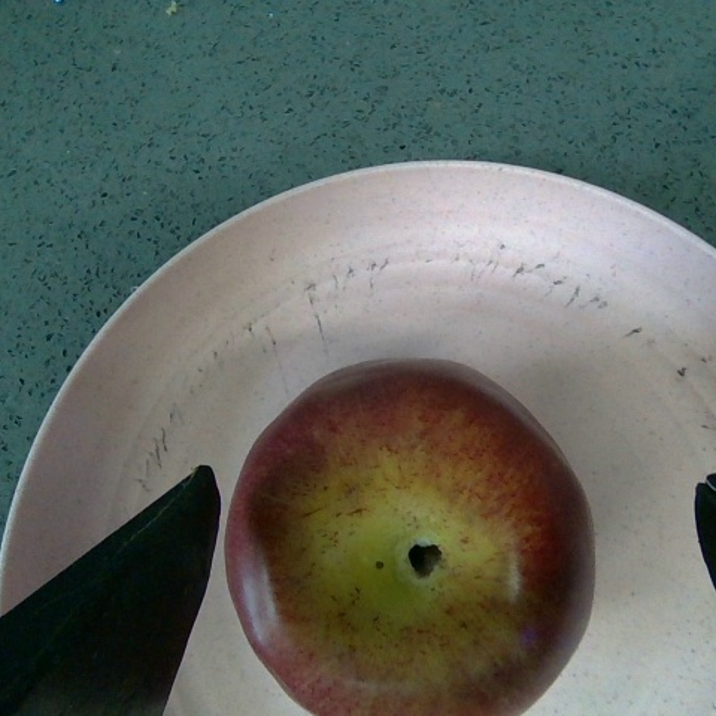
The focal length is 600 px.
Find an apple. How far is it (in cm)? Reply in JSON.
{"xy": [409, 533], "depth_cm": 10.1}
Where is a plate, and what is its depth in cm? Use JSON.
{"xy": [661, 366], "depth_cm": 18.0}
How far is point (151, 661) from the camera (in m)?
0.080
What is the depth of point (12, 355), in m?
0.206
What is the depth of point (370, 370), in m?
0.122
